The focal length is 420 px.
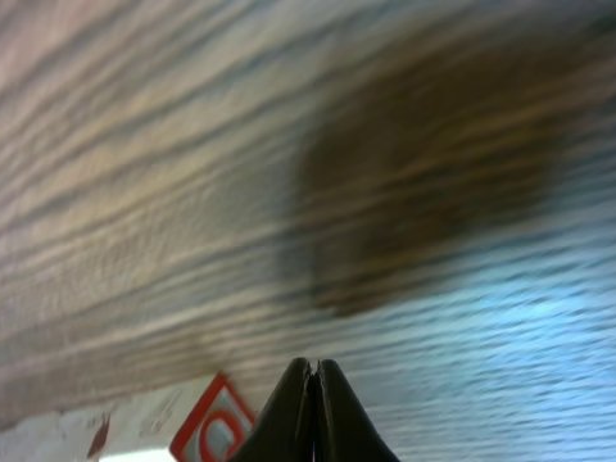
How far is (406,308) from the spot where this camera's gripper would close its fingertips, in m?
0.03

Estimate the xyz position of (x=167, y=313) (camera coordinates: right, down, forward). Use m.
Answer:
(-0.043, 0.025, 0.127)

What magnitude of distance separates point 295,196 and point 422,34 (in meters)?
0.04

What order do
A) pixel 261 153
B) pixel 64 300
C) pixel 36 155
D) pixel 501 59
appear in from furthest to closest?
pixel 64 300 > pixel 36 155 > pixel 261 153 > pixel 501 59

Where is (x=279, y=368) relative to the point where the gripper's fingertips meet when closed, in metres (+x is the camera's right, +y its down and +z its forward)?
(-0.009, 0.006, 0.027)

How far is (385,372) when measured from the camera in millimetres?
110

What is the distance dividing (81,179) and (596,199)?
0.12 m

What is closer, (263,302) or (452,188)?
(452,188)

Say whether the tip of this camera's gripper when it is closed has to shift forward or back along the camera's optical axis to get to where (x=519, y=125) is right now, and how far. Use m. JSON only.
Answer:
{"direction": "back", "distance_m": 0.018}

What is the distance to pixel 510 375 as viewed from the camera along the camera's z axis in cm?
9.9

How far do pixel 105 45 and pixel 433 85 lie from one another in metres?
0.07

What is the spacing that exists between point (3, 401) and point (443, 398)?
18.7 centimetres

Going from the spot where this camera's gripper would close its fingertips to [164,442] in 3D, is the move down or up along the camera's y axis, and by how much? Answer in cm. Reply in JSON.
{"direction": "down", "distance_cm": 2.1}

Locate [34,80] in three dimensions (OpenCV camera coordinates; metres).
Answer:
(-0.070, -0.039, 0.106)

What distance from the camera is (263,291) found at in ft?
0.37

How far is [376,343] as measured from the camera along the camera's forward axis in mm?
107

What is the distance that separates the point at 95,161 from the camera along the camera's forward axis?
111 millimetres

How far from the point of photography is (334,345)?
0.367ft

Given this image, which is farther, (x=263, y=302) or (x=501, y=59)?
(x=263, y=302)

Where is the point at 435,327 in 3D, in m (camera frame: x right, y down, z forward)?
(0.031, 0.023, 0.100)

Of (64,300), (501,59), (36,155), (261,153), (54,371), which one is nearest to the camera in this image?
(501,59)

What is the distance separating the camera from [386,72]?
0.262 feet

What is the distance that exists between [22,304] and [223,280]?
8.7cm

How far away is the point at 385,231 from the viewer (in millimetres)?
94

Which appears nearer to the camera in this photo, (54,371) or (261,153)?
(261,153)

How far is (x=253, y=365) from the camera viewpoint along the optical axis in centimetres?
12.4

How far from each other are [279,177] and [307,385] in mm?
46
